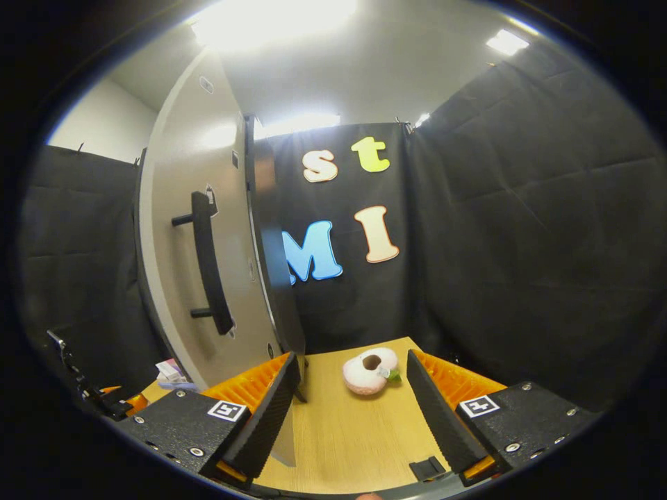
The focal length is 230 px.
Next: the point at (415, 315) or the point at (238, 318), which is closer to the camera? Return JSON. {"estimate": "point at (238, 318)"}
What's the camera's distance to the point at (503, 371) (inches)? Return JSON. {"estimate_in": 19.2}
Let me know how far beyond the point at (208, 178) the point at (408, 187) sits along the viewing direction. I need it in inches. Return JSON. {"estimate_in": 30.0}
need distance the point at (365, 149) to the point at (415, 315)
I need it in inches. Return JSON. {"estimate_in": 38.6}
Now determine: the point at (443, 406) or the point at (365, 149), which is farther from the camera? Return JSON. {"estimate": "point at (365, 149)"}
how far between the point at (443, 406) and the point at (503, 371)
I need it in inches. Return JSON. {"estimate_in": 31.2}
From the point at (238, 318), how far is the point at (208, 178) (inches)? Return JSON. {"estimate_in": 8.5}
